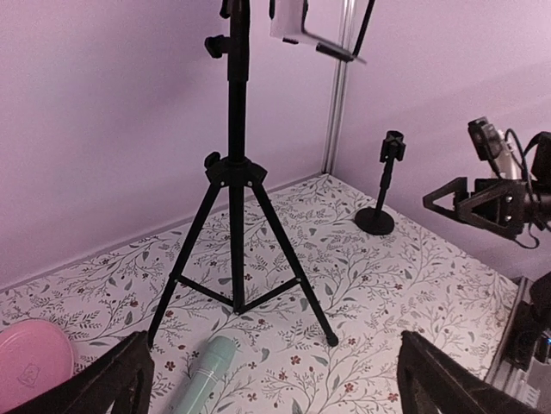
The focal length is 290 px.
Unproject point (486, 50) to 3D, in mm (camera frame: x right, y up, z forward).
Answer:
(511, 364, 506)

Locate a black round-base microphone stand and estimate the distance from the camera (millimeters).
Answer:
(383, 185), 689 millimeters

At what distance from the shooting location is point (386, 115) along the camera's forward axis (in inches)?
31.42

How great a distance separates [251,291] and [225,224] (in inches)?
8.73

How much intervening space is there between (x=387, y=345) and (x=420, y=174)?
514 millimetres

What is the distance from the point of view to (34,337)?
361 millimetres

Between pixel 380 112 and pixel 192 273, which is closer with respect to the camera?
pixel 192 273

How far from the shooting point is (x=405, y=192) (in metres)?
0.824

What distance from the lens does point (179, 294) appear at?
516 millimetres

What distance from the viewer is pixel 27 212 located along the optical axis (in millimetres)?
454

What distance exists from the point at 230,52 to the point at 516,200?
0.342 m

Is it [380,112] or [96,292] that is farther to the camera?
[380,112]

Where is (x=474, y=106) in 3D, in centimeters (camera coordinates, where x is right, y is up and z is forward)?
(50.1, 23.9, 58.3)

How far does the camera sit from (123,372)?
0.239 ft

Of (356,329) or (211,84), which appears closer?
(356,329)

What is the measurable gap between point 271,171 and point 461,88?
58.0 cm

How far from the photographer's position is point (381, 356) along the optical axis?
1.389ft

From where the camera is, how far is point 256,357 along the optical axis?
16.59 inches
